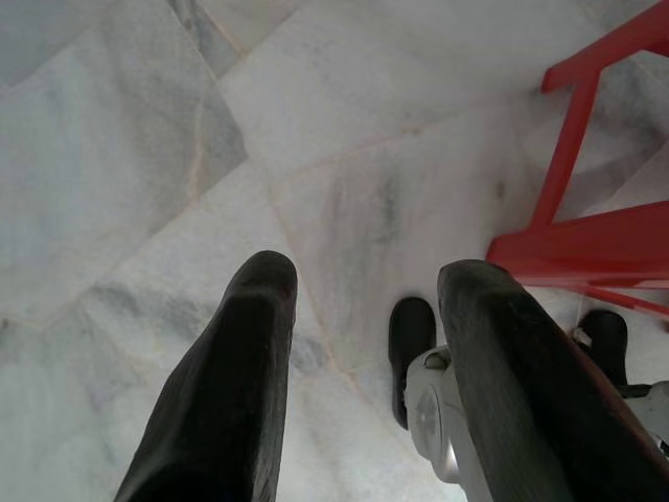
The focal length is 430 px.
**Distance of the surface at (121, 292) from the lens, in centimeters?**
67.3 cm

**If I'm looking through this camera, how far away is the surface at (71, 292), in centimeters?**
67.5 cm

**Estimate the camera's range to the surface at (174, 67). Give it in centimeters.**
66.5 cm

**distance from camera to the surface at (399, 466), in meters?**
0.657 m

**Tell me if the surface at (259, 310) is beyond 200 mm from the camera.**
nope

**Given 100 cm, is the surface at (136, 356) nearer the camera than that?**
yep

